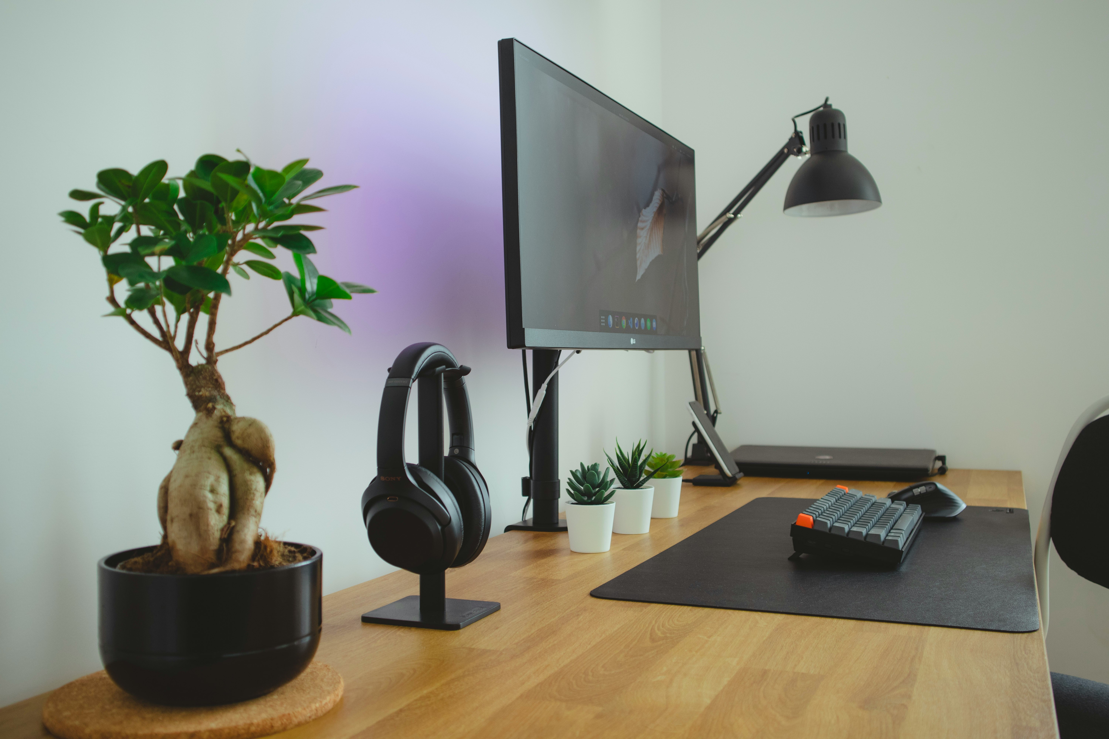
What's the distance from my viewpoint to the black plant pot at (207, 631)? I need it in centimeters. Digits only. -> 71.6
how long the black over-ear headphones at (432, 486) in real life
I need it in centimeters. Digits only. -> 19.3
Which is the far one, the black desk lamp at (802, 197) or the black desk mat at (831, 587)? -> black desk lamp
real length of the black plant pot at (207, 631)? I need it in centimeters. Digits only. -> 14.9
